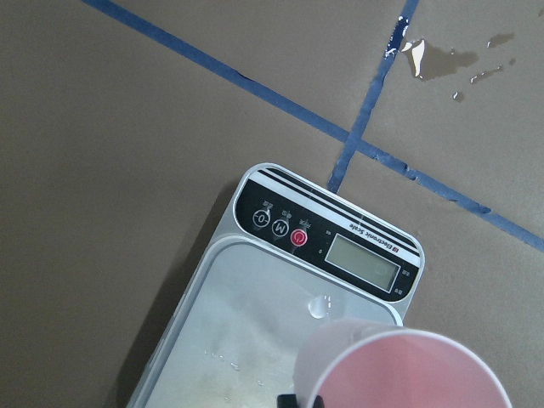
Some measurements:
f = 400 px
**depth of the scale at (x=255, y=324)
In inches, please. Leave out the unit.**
9.9

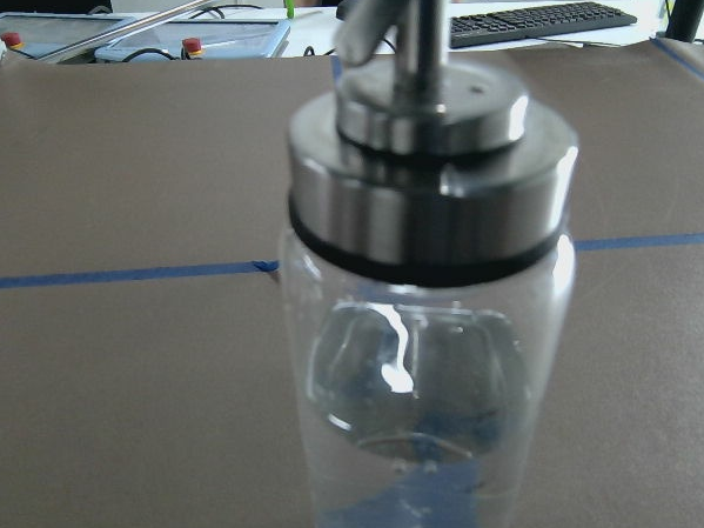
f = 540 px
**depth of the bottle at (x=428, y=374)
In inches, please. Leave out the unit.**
4.8

